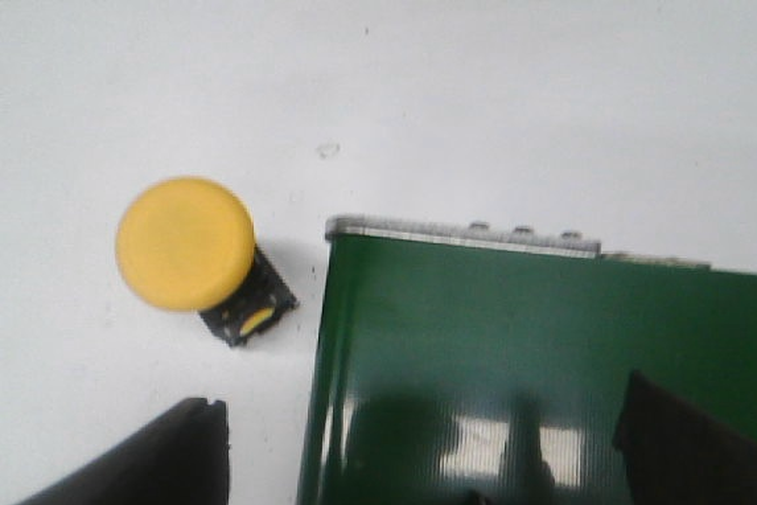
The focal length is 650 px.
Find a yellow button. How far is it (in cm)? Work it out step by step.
Position in the image: (186, 237)
Edge pixels: (116, 243), (254, 243)
Size in the image = 254 − 116 = 138 px
Physical size ≈ 3.8 cm
Distance = focal length × physical size ÷ size in the image = 650 × 3.8 ÷ 138 = 17.9 cm
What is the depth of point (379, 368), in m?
0.183
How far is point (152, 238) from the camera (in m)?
0.183
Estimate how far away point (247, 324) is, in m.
0.217
